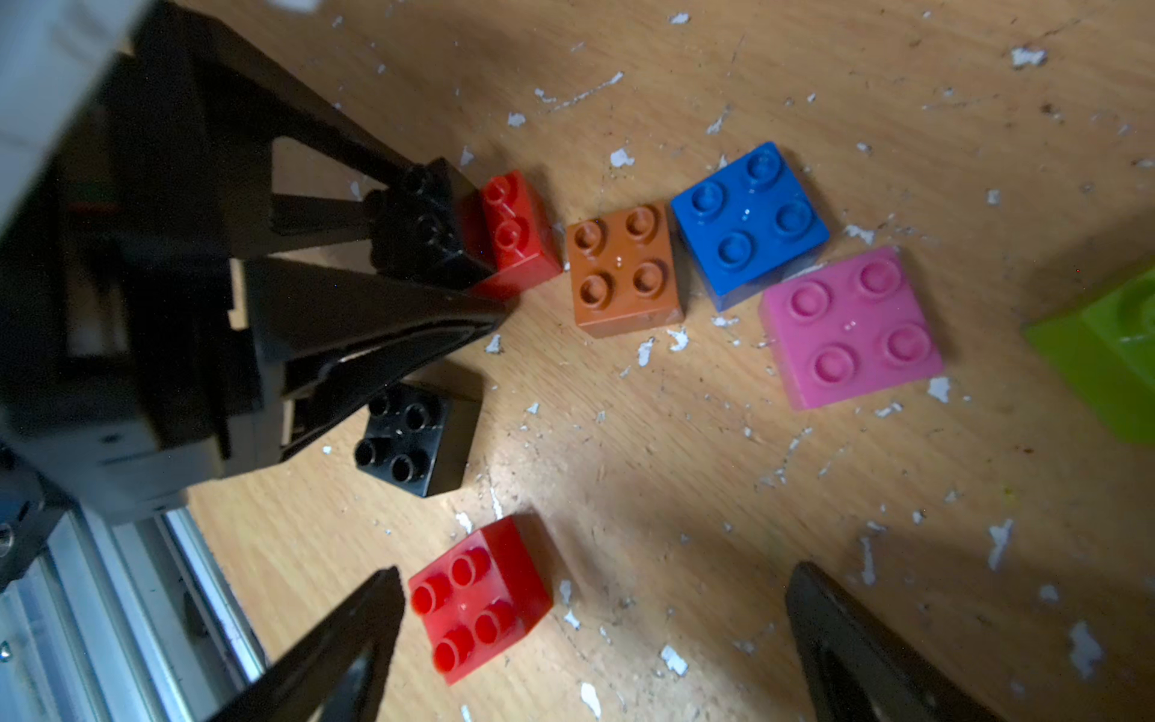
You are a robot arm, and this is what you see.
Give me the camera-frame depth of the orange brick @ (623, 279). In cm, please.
12.0 cm.
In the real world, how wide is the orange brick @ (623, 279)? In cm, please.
3.0 cm.
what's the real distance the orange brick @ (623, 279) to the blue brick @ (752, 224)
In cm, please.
3.8 cm.
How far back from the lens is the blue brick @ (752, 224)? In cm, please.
11.1 cm.
